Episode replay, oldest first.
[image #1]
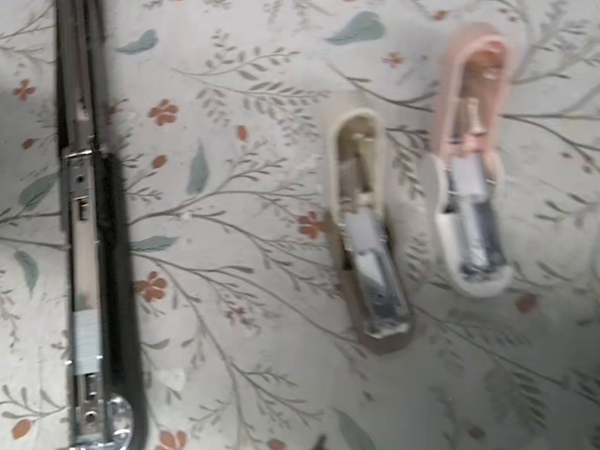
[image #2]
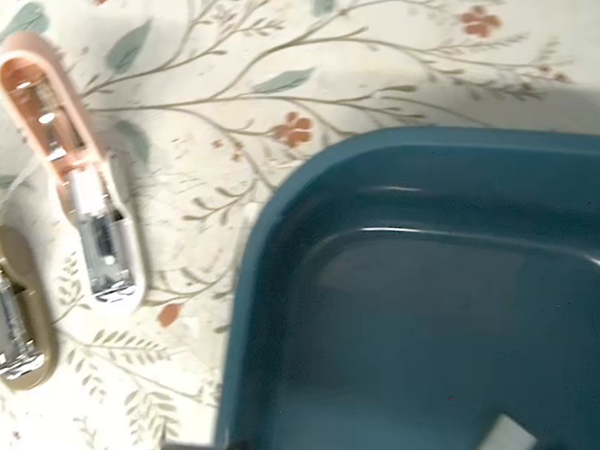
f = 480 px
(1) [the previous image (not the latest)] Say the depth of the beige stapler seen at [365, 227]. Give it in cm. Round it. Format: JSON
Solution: {"estimate_cm": 23}
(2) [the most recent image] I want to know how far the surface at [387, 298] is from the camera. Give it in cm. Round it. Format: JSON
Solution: {"estimate_cm": 20}
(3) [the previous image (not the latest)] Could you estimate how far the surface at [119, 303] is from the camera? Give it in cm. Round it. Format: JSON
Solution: {"estimate_cm": 23}
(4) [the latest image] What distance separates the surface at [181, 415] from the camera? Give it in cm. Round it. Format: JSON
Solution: {"estimate_cm": 20}
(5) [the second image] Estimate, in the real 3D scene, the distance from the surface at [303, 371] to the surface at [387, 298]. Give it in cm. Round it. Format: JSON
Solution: {"estimate_cm": 4}
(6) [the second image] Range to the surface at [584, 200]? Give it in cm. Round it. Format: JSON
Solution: {"estimate_cm": 18}
